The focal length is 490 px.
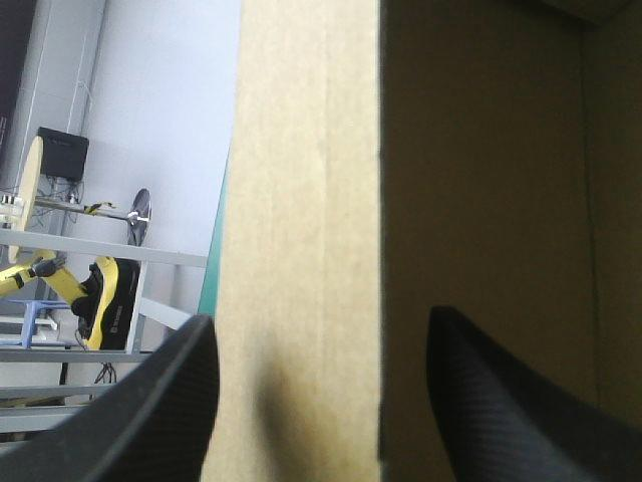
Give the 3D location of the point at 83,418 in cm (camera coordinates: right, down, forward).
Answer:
(-3.5, 3.1, 7.6)

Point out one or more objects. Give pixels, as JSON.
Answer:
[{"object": "box", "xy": [301, 251]}]

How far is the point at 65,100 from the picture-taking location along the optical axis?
4.293 m

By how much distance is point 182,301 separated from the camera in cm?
247.3

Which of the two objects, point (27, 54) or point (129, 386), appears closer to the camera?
point (129, 386)

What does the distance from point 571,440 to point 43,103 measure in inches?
190.16

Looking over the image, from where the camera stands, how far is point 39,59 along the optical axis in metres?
4.127

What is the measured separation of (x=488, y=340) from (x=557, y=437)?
0.102ft

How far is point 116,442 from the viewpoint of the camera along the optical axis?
0.068m

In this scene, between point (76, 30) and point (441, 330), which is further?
point (76, 30)

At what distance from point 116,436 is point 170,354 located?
25 millimetres

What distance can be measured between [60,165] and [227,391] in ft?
15.082

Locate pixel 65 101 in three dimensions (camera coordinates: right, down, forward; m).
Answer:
(-2.152, -0.981, 4.292)

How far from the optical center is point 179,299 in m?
2.499

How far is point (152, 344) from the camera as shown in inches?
109.07

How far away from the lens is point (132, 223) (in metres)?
3.205

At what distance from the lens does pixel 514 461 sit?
0.072m

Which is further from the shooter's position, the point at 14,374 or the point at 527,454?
the point at 14,374
